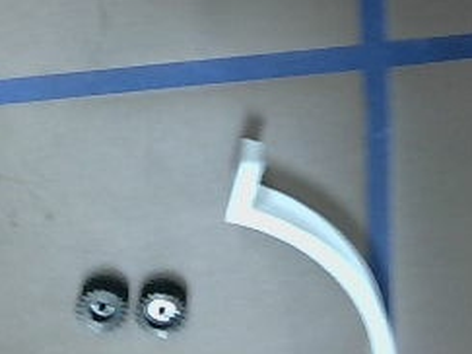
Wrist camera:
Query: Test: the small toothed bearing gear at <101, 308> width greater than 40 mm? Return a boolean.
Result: false
